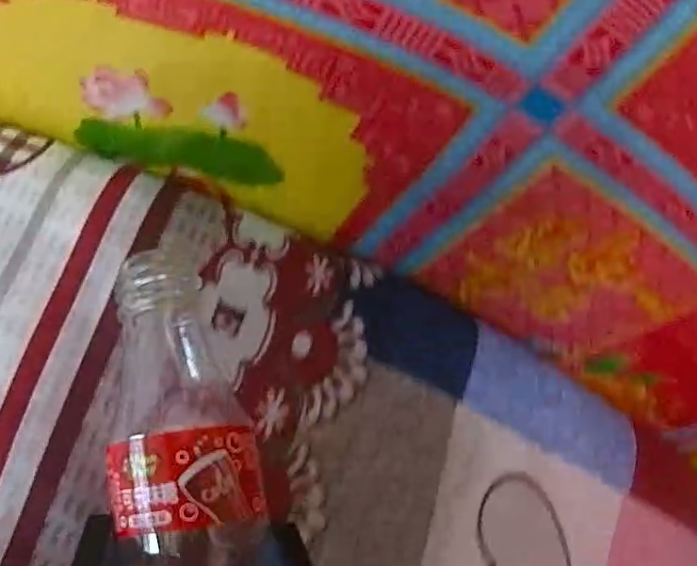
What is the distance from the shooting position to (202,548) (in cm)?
9.7

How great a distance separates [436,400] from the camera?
0.153m

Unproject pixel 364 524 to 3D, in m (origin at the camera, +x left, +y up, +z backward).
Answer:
(-0.006, -0.056, -0.129)

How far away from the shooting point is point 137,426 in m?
0.105

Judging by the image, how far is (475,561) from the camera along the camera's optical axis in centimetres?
13.4

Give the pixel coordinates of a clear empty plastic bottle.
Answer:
(187, 490)

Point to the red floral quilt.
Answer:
[399, 28]

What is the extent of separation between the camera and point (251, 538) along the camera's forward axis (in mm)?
104

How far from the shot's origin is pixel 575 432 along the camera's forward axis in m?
0.166

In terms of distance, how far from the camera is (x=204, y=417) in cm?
10.9

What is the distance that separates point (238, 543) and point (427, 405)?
0.220 feet

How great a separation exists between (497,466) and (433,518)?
0.025 meters

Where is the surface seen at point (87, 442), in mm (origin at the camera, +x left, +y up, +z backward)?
(58, -35, -116)

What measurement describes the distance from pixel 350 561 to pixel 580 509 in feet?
0.251

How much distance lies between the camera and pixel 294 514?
0.414ft
